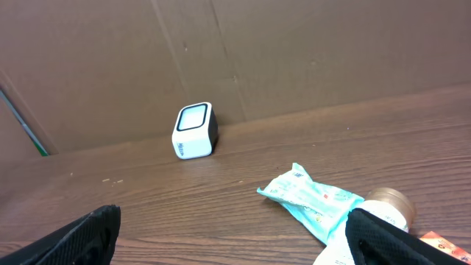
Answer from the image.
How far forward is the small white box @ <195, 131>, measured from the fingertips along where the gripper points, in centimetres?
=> 40.8
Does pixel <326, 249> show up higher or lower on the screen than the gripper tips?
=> lower
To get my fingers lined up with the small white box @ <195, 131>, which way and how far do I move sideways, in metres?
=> left 0.086
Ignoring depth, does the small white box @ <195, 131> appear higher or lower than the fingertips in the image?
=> higher
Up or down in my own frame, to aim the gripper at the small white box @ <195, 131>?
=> down
